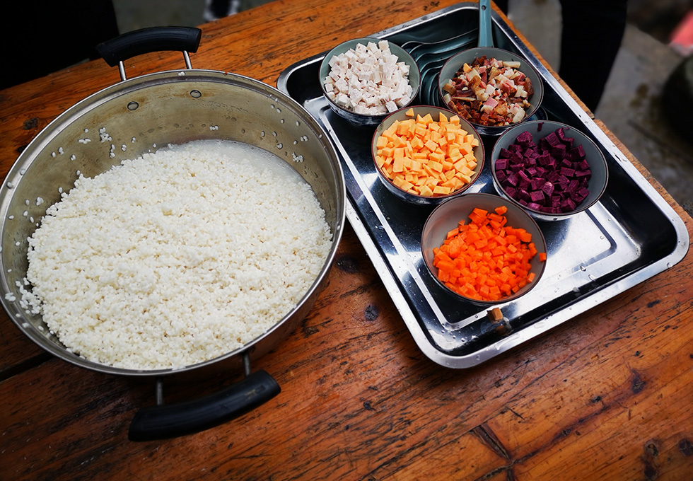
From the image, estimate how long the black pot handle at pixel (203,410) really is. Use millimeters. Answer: Around 117 mm.
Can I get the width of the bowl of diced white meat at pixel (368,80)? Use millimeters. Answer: Around 111 mm.
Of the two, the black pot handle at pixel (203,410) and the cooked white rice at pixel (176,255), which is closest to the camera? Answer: The black pot handle.
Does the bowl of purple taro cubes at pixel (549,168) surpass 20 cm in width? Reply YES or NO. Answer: NO.
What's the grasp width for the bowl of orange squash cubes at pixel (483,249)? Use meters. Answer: Around 0.12 m.
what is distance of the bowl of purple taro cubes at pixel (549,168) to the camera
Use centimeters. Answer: Around 61 cm.
